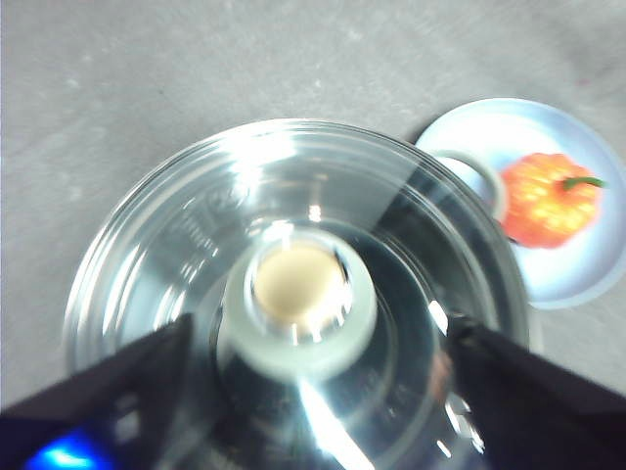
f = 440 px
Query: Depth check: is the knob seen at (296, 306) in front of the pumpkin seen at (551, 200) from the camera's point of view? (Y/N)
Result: Y
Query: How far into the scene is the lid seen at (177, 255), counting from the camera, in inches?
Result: 11 in
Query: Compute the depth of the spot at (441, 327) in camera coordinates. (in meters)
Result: 0.28 m
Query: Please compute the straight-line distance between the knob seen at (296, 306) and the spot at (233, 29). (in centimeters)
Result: 40 cm
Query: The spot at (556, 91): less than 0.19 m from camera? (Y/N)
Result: N
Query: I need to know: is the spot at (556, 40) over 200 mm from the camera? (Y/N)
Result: Y
